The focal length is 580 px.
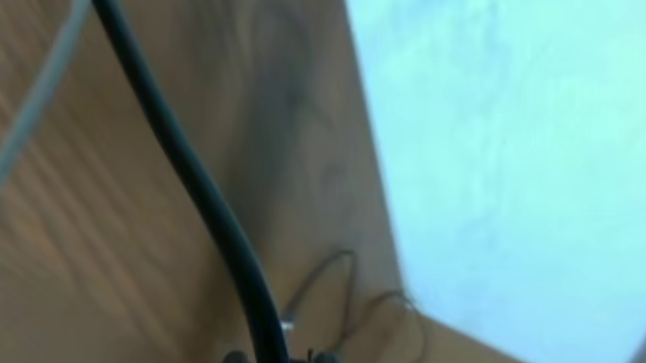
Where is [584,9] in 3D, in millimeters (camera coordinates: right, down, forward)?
(188, -124, 427)

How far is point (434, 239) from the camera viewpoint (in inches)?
33.30

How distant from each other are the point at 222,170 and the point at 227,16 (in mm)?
128

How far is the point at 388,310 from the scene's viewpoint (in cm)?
103.5

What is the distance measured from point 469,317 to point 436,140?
1.528ft

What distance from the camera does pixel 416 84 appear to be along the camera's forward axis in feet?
1.95

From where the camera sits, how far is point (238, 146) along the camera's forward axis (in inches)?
19.17

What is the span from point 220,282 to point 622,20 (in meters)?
0.39

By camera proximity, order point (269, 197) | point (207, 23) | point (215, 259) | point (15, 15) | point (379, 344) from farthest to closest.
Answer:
point (379, 344) → point (269, 197) → point (215, 259) → point (207, 23) → point (15, 15)

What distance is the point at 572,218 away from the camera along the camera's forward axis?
2.069 ft

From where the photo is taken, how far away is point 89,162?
14.15 inches

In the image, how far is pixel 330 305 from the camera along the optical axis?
0.80 meters

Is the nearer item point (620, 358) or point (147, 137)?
point (147, 137)

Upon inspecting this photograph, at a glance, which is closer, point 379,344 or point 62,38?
point 62,38

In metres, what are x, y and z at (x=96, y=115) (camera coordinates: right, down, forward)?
(-0.142, -0.041, 0.351)

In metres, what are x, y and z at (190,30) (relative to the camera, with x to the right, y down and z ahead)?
(-0.093, -0.104, 0.394)

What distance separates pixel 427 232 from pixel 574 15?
45.6 cm

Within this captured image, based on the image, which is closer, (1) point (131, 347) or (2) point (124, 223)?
(2) point (124, 223)

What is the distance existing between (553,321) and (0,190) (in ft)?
2.50

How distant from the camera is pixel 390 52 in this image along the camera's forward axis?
57.9 centimetres

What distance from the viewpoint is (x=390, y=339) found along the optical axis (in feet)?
3.60

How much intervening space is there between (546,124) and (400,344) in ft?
2.14

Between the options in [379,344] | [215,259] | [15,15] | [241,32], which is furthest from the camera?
[379,344]
